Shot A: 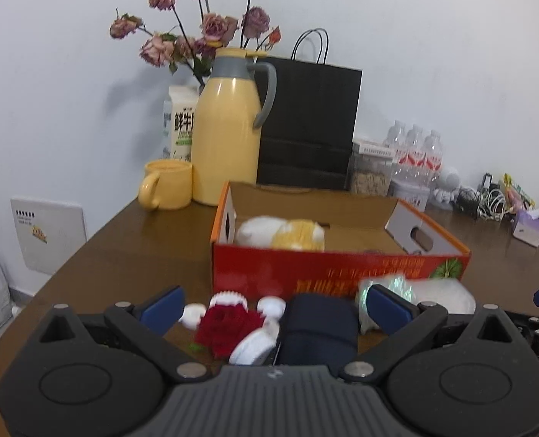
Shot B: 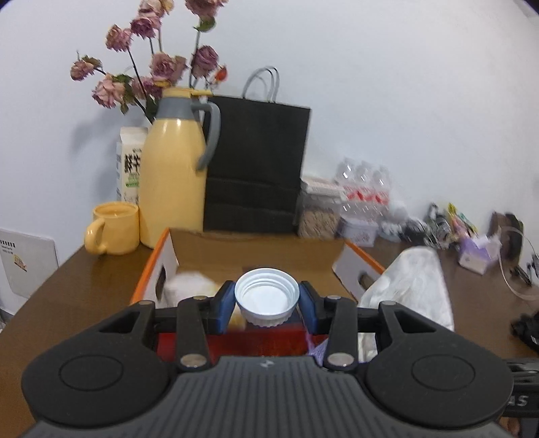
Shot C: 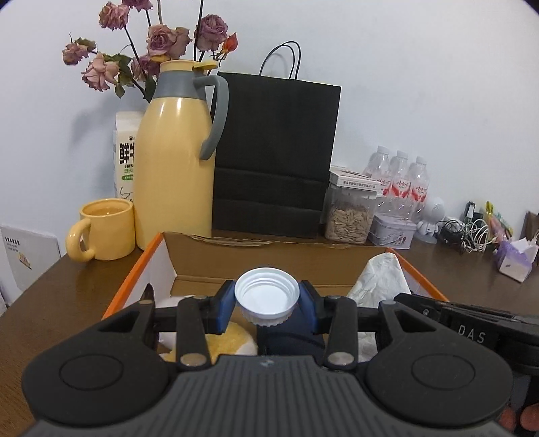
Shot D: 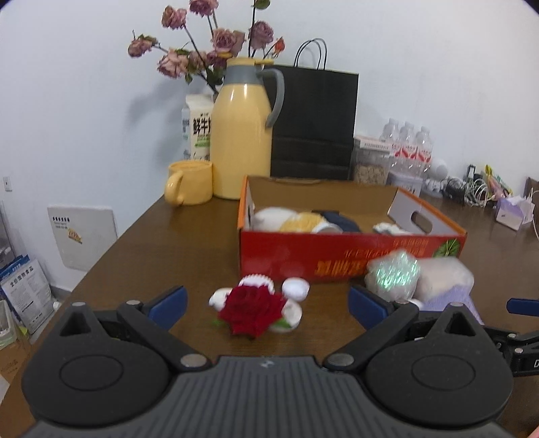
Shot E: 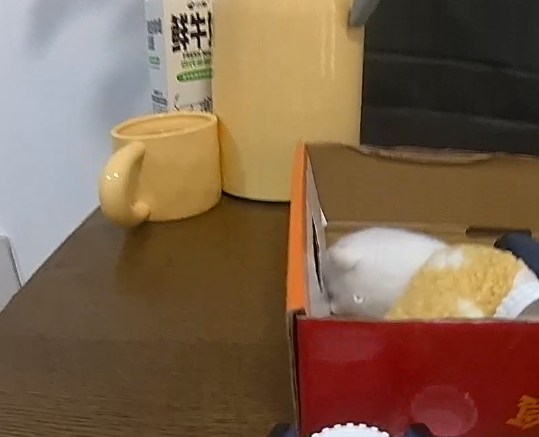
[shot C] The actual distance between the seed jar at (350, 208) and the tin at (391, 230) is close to 4.6 inches.
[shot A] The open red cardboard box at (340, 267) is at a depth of 11.4 inches.
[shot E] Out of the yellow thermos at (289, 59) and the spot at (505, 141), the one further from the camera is the spot at (505, 141).
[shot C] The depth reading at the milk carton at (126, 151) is 15.8 inches.
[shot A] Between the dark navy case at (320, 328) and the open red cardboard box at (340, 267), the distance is 3.0 inches.
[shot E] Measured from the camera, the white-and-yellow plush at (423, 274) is 8.7 inches away.
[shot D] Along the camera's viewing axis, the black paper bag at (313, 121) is 24.2 inches out.
